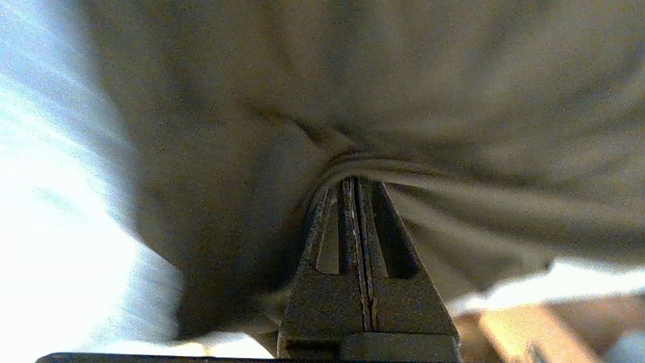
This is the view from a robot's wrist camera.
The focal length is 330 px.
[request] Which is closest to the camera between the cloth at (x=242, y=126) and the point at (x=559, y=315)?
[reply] the cloth at (x=242, y=126)
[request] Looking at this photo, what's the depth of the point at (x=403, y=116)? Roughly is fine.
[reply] around 124 millimeters
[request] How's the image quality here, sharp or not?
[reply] It's grainy and soft, with blurry surroundings and a blown-out bright area on the left.
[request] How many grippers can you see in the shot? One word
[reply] One
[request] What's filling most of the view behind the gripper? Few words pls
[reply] draped brownish-grey fabric
